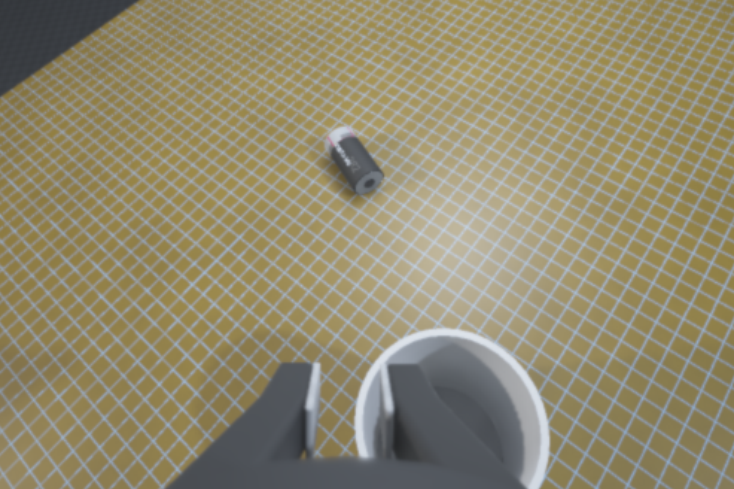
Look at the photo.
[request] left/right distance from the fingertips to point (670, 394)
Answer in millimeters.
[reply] right 186 mm
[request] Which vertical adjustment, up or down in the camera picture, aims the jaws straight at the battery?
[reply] up
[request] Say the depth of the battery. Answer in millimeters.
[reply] 378 mm
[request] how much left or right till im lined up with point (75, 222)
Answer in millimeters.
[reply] left 220 mm
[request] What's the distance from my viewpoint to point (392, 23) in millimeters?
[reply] 495 mm
